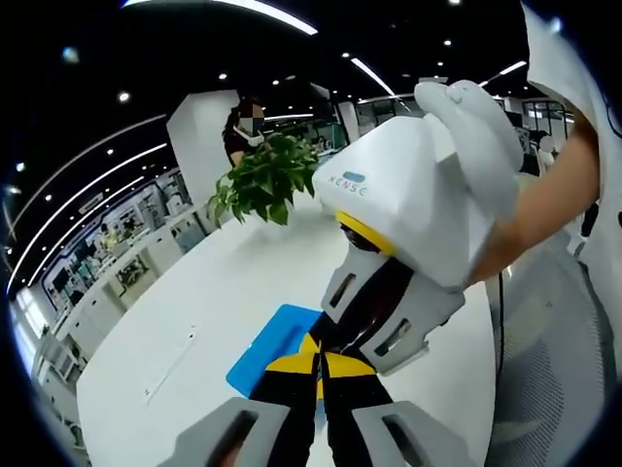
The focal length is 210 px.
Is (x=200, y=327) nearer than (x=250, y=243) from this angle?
Yes

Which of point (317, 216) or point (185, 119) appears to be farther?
point (185, 119)

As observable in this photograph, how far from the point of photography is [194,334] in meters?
0.40

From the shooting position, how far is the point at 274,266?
0.56 metres

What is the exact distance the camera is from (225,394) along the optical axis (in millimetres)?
257

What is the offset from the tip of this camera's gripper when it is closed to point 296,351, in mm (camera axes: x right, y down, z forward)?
(-44, 111, 195)

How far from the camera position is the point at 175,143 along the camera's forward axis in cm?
228.8

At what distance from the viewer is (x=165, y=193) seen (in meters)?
3.65

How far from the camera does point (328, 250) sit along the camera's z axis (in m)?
0.56

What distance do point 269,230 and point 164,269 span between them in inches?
80.03

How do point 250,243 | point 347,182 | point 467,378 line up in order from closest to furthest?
point 347,182 < point 467,378 < point 250,243

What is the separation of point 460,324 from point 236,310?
1.513ft

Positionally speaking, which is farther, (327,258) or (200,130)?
(200,130)

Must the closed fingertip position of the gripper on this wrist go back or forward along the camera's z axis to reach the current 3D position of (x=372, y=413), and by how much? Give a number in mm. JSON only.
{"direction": "back", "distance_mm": 67}

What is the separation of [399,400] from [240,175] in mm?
664

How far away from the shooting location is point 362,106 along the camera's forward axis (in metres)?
4.48

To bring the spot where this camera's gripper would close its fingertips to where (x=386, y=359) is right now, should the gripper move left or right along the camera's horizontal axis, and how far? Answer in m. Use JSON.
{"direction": "right", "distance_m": 0.035}

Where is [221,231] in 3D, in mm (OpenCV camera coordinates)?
(-531, -99, 995)

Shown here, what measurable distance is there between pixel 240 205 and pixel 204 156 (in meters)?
2.56

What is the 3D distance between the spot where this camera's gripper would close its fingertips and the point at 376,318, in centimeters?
4.0

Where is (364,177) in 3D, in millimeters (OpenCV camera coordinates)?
(14, -23, 61)

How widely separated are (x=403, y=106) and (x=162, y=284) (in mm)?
6095

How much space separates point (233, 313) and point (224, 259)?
326 mm

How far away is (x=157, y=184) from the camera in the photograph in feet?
11.54

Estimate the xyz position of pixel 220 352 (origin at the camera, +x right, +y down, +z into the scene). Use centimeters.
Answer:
(-20.3, 20.7, 33.9)

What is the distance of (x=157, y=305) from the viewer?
1.773ft

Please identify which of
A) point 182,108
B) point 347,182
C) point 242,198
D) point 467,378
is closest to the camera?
point 347,182
